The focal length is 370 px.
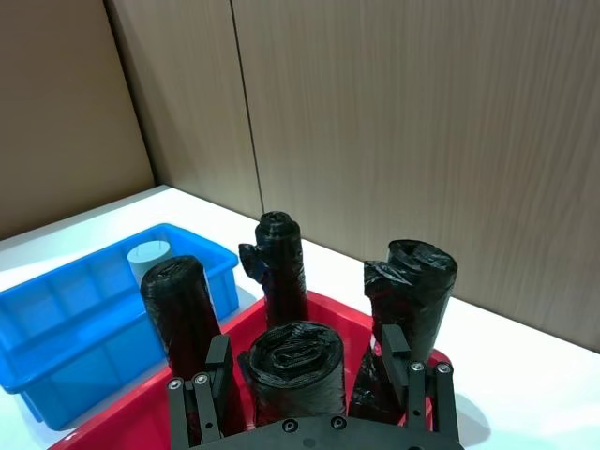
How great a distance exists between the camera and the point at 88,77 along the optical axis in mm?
770

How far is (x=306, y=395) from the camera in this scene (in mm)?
159

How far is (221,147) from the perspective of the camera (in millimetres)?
679

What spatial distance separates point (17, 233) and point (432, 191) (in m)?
0.811

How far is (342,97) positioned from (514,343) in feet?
1.090

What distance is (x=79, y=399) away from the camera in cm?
33.5

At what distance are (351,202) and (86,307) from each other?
0.376m

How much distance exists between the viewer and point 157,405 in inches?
11.24

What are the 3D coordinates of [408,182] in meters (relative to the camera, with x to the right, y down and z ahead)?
(0.128, -0.050, 0.429)

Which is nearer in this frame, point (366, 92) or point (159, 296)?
point (159, 296)

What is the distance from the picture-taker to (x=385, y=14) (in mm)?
372

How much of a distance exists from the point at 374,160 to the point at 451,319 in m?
0.205

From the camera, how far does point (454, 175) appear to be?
1.270 ft

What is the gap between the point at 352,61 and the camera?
420mm

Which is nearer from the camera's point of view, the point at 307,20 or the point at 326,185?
the point at 307,20

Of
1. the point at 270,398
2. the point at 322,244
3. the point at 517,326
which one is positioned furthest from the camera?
the point at 322,244

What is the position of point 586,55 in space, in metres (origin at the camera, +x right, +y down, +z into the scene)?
(0.217, -0.128, 0.276)

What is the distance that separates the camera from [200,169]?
76.8 centimetres

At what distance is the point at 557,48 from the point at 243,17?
39.3 centimetres

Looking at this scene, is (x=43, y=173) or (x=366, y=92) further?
(x=43, y=173)

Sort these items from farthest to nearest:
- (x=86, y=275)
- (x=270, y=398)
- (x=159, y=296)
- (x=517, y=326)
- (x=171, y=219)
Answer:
(x=171, y=219), (x=86, y=275), (x=517, y=326), (x=159, y=296), (x=270, y=398)

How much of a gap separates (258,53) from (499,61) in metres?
0.325

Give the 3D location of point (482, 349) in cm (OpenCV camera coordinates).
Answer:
(18.8, 12.6, 37.4)
